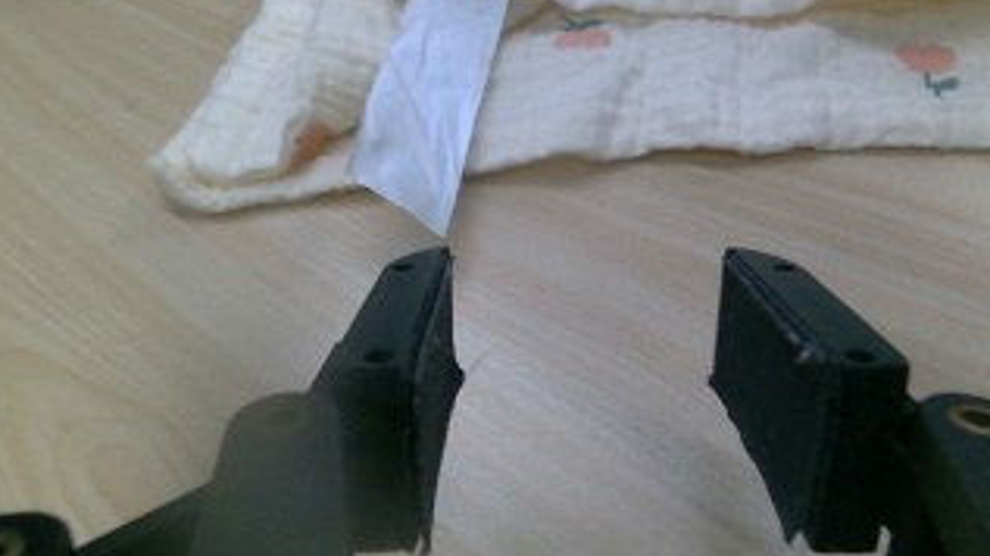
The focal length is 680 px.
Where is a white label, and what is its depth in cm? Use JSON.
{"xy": [432, 104], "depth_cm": 18.4}
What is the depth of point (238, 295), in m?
0.174
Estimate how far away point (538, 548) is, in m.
0.124
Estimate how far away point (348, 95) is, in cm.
19.6
